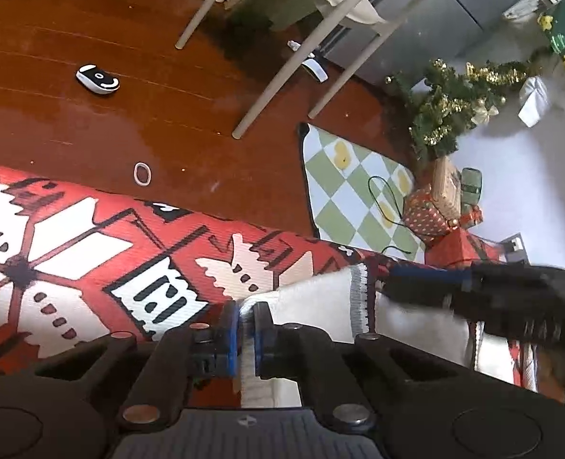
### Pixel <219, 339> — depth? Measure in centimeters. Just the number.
10.3

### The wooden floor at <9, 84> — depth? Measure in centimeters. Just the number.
58.7

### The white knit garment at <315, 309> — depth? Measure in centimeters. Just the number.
19.4

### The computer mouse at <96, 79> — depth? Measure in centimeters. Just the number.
70.4

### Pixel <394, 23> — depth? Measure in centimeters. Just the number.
83.0

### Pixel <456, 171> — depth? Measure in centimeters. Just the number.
124.8

